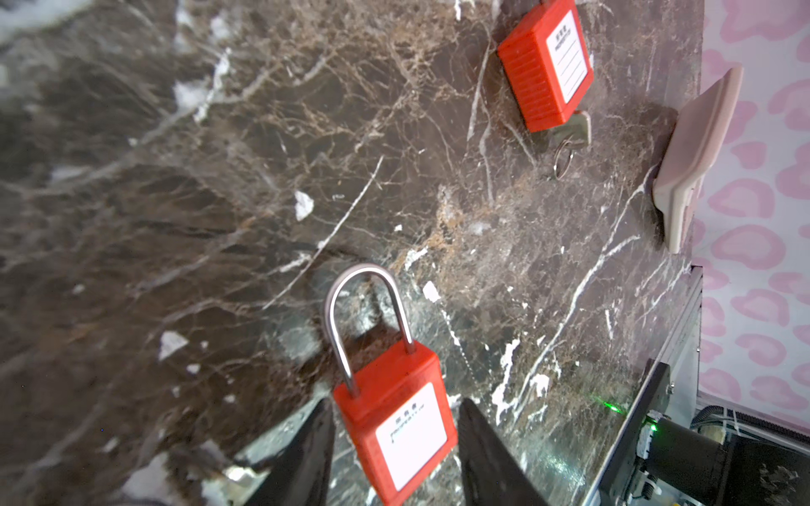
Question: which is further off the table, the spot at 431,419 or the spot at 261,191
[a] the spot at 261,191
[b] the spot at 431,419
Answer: [b]

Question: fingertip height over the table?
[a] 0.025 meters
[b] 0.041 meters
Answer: [a]

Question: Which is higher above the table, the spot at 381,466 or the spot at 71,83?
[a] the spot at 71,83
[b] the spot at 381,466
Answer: [b]

